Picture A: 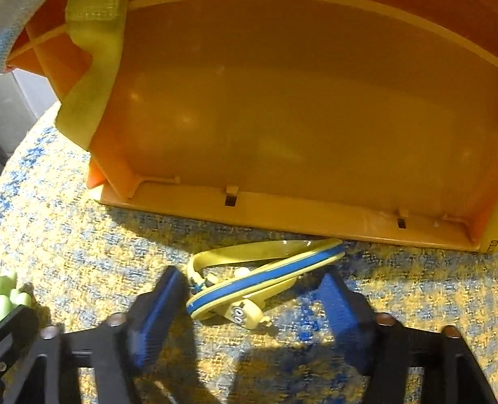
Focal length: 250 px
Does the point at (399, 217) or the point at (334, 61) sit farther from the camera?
The point at (399, 217)

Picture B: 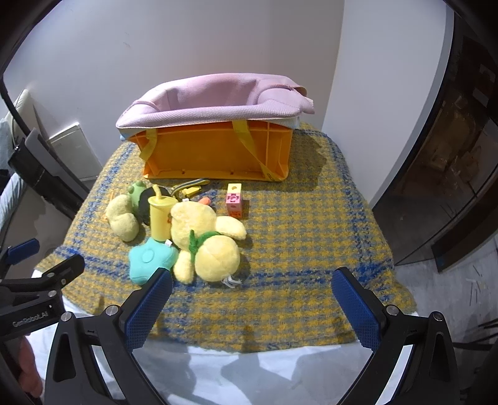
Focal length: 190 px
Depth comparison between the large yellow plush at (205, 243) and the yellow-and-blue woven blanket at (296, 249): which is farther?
The yellow-and-blue woven blanket

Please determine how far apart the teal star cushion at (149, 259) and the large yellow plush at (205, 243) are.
About 86 mm

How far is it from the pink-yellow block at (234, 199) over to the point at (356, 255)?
About 206 mm

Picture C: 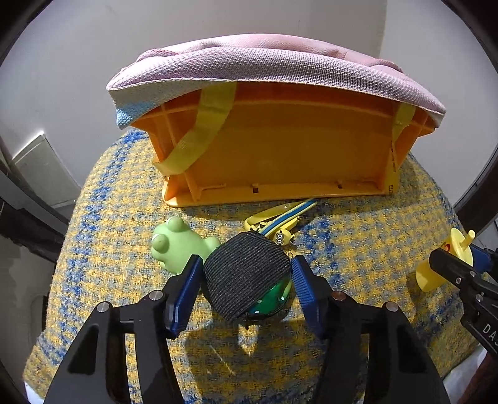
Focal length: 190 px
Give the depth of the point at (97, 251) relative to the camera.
About 163 mm

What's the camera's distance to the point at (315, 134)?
About 146 mm

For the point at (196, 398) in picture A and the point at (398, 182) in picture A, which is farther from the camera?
The point at (398, 182) in picture A

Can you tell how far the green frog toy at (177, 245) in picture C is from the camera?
About 135 mm

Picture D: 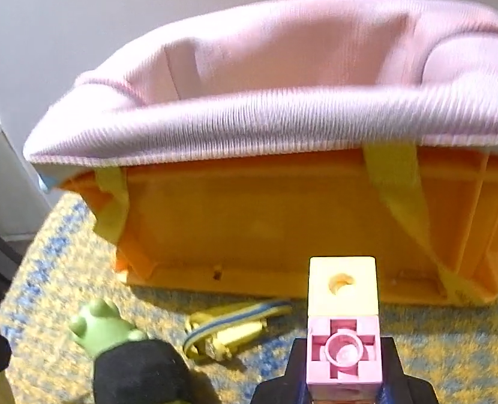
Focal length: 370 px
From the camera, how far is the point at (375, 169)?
About 149 mm

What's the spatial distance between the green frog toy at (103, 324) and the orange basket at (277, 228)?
About 127 mm

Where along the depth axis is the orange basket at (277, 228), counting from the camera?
About 208 mm

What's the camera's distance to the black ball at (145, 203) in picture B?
About 252 mm

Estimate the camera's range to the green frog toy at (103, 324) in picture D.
About 215 mm

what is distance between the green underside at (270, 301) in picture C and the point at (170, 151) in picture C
About 136 mm

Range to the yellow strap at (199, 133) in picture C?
About 123 mm

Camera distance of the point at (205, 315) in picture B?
About 211 mm

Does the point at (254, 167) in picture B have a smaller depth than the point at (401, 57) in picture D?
Nope

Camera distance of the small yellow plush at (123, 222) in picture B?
About 247 mm

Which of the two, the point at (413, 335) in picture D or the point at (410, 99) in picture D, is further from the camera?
The point at (413, 335) in picture D

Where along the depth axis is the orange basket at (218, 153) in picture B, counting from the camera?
About 319 mm

